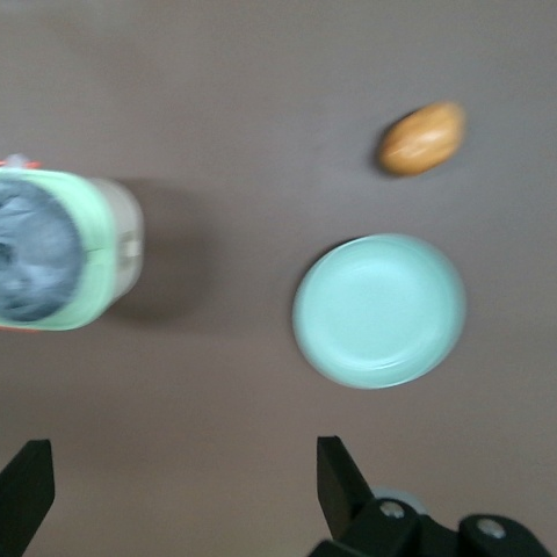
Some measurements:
remaining stroke from the gripper tips to the rice cooker at 102,250:
11.5 inches
the rice cooker at 102,250 vertical displacement from gripper boresight, wrist camera:
up 1.8 inches
TCP lateral offset to the rice cooker at 102,250:
left 4.1 inches
